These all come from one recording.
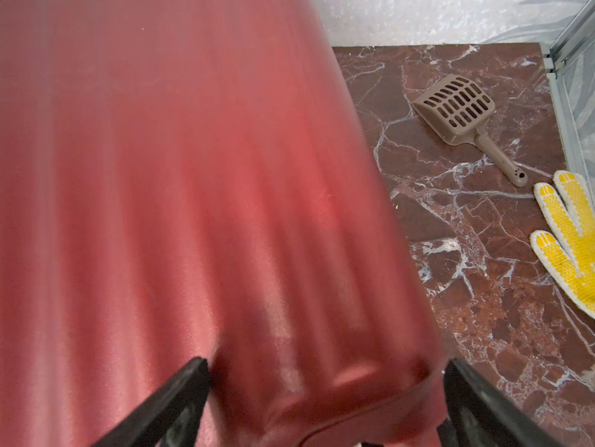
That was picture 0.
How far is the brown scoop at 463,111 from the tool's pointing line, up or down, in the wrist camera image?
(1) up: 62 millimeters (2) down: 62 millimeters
1
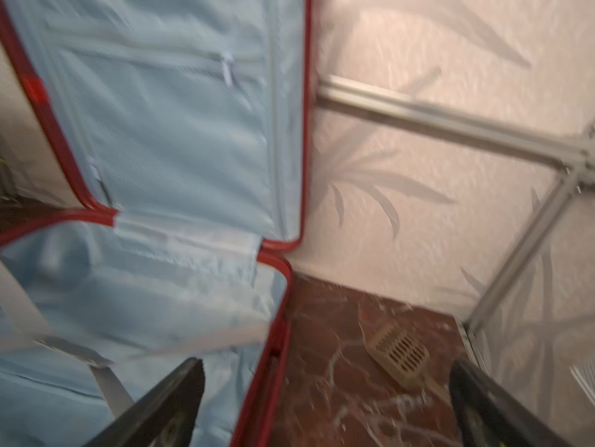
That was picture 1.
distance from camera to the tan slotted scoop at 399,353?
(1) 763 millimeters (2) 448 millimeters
2
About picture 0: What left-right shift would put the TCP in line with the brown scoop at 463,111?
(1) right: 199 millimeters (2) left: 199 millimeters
1
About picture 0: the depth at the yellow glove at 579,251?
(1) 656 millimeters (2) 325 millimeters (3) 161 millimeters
2
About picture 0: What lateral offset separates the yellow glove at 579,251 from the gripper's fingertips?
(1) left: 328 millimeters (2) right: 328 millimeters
2
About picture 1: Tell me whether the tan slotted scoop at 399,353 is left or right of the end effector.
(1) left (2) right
2
